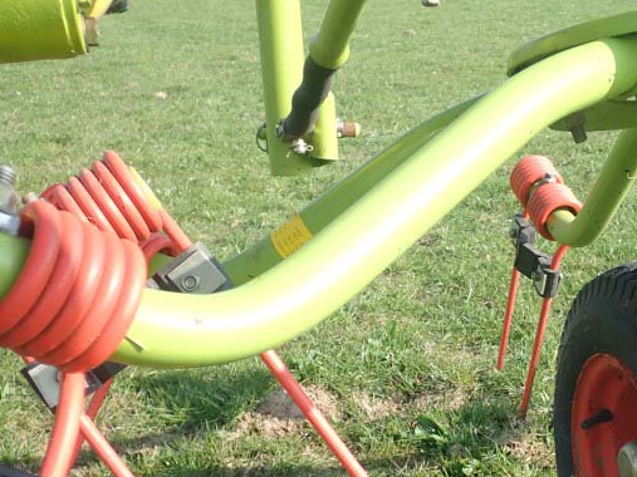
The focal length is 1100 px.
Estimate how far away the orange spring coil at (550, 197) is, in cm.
147.0
